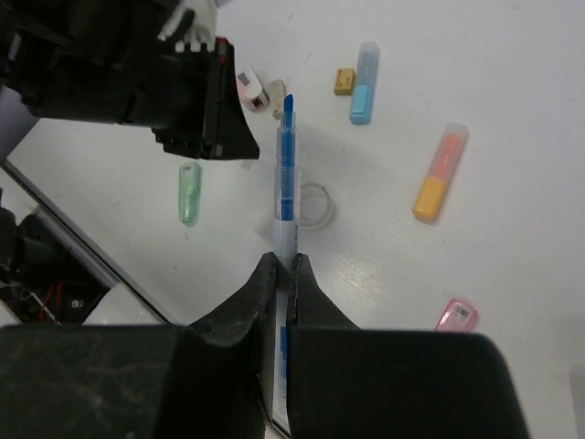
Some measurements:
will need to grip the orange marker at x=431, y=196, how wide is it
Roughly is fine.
~23 millimeters
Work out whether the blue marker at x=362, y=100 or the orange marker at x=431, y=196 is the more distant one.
The blue marker
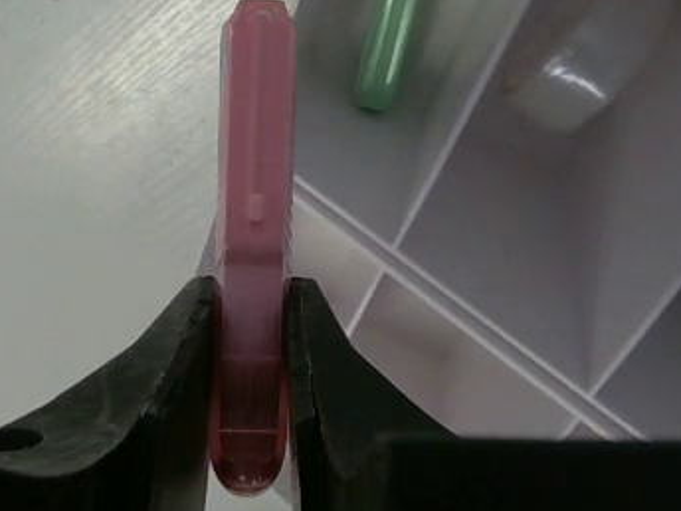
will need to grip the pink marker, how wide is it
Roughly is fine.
~11 millimeters
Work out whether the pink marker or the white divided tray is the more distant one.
The white divided tray
